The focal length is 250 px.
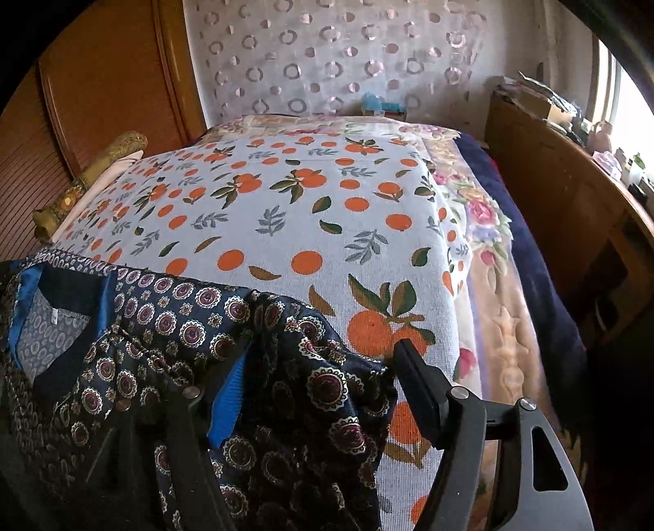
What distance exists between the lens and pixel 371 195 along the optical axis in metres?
0.215

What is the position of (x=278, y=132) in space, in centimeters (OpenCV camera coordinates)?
(-24.1, -70.5, 107.5)

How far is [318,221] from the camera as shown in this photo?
0.638 feet

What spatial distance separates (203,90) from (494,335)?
8.401ft

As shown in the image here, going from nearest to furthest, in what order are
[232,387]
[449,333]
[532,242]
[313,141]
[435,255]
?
1. [232,387]
2. [449,333]
3. [435,255]
4. [313,141]
5. [532,242]

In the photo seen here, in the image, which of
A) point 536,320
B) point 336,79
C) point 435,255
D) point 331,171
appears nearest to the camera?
point 435,255

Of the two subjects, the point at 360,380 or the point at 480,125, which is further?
the point at 480,125

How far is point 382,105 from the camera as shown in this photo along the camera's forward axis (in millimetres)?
1516

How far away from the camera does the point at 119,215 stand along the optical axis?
0.244 metres

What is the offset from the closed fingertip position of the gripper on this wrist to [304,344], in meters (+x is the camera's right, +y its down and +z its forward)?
(-0.010, -0.011, -0.031)

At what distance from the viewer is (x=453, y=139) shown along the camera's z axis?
98.0 cm

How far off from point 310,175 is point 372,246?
118mm

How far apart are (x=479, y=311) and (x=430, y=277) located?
36.3 centimetres

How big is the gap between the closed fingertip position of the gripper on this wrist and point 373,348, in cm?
2.3

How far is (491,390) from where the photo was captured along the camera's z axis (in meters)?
0.339

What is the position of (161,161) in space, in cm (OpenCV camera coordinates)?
(-29.8, -21.0, 35.2)

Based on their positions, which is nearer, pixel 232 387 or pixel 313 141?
pixel 232 387

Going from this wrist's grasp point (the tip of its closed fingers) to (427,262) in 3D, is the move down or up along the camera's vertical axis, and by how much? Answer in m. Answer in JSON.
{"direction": "up", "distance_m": 0.047}

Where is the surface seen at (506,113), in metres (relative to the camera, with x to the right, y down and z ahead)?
(1.229, -1.144, 1.164)

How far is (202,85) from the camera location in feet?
5.133

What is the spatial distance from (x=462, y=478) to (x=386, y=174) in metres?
0.253

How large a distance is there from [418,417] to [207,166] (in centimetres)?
35.3

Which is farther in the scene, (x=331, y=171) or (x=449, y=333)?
(x=331, y=171)

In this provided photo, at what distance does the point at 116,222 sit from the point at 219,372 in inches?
11.26

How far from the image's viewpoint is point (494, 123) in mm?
1352

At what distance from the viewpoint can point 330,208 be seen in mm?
205

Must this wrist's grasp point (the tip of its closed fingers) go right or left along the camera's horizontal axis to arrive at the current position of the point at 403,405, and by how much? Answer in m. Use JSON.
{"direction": "right", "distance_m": 0.037}
